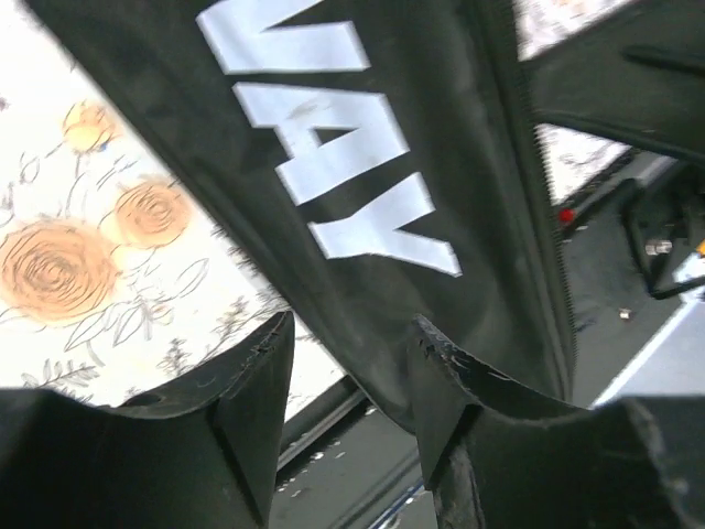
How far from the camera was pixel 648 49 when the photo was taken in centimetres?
12.0

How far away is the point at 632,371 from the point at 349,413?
234mm

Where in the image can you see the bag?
(364,132)

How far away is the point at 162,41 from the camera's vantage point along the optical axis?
16.7 cm

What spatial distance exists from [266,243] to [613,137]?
13.8cm

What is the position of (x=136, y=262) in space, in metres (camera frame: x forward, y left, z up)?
(0.175, 0.090, 0.002)

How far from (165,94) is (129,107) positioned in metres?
0.01

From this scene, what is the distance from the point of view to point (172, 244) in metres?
0.18

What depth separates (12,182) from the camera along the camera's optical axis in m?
0.15

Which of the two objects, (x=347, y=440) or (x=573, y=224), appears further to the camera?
(x=573, y=224)

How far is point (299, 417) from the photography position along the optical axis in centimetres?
21.4

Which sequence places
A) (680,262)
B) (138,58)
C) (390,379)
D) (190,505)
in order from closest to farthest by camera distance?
(190,505), (138,58), (390,379), (680,262)

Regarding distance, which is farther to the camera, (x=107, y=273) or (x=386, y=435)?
(x=386, y=435)

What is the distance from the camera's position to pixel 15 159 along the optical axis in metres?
0.15

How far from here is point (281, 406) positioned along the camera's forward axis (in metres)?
0.13

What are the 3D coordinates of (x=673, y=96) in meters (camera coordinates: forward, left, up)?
(0.122, -0.092, 0.050)

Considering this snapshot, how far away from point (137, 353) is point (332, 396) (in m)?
0.10

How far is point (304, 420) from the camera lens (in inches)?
8.50
